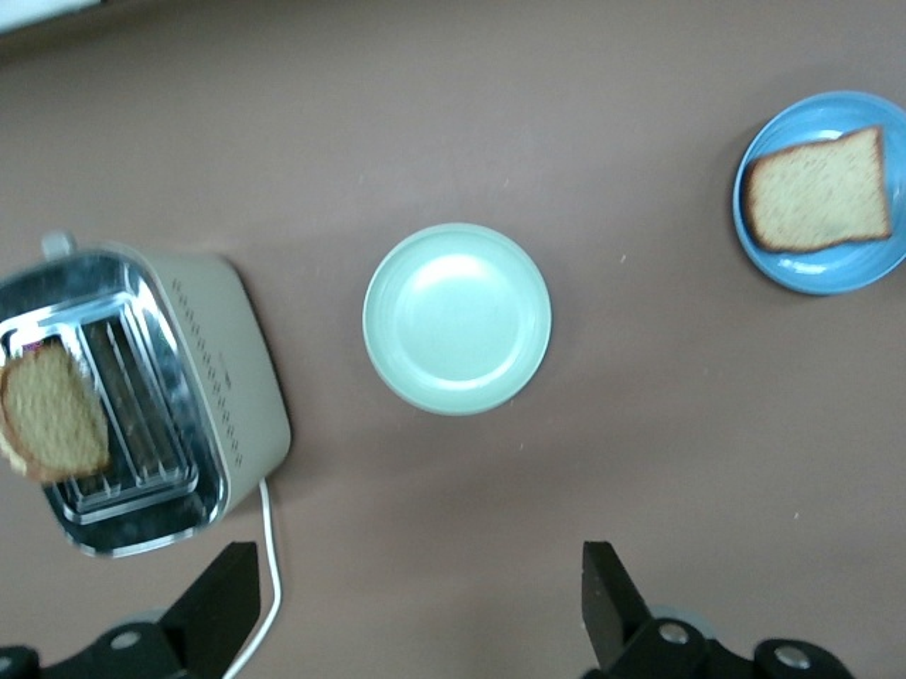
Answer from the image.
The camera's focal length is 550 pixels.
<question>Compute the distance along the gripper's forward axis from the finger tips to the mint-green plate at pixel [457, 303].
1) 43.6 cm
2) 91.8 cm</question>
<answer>1</answer>
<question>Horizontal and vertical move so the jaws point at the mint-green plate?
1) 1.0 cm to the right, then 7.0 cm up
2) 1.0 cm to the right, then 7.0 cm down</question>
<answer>1</answer>
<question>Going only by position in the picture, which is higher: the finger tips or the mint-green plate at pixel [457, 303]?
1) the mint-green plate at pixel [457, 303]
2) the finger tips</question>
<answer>1</answer>
